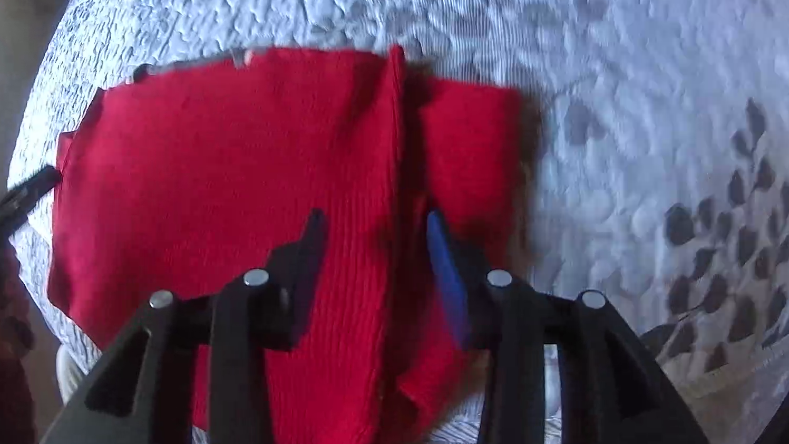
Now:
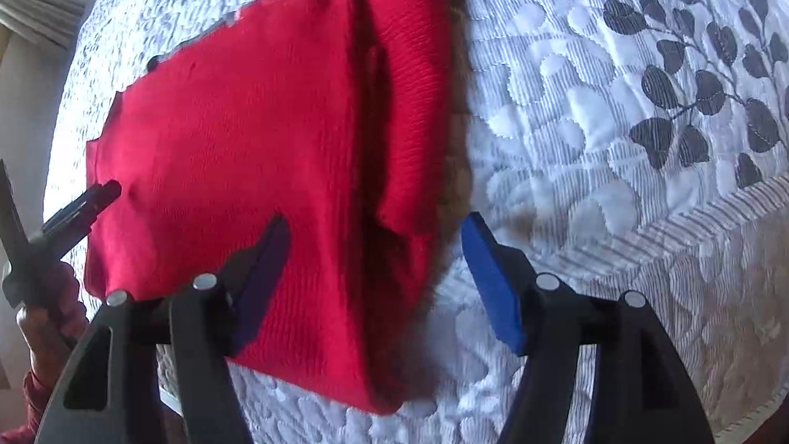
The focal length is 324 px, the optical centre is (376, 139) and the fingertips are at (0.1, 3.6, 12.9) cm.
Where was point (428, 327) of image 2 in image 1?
out of view
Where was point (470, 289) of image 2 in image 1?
[465, 435]
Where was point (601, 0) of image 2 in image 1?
[668, 202]
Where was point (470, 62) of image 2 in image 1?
[526, 242]
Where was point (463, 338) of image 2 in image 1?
out of view
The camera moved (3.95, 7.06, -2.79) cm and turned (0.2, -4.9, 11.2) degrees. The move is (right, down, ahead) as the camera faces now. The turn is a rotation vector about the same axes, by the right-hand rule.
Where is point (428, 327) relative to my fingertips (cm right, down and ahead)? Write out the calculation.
Match in image 1: out of view, so can't triangulate
Depth by eye ≈ 13.2 cm
Right of the camera ≈ 2.4 cm
Down from the camera ≈ 8.8 cm
Offset = (right, down, depth) - fingertips = (2.4, 8.8, 13.2) - (0.1, 3.6, 12.9) = (2.3, 5.2, 0.3) cm
Is that point where the fingertips would close? no
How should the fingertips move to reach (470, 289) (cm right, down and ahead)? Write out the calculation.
Match in image 1: (465, 435)
Lens distortion: too large to triangulate
Depth by eye ≈ 12.8 cm
Right of the camera ≈ 4.2 cm
Down from the camera ≈ 6.6 cm
Offset = (right, down, depth) - fingertips = (4.2, 6.6, 12.8) - (0.1, 3.6, 12.9) = (4.1, 3.0, -0.1) cm
Is that point where the fingertips would close? no
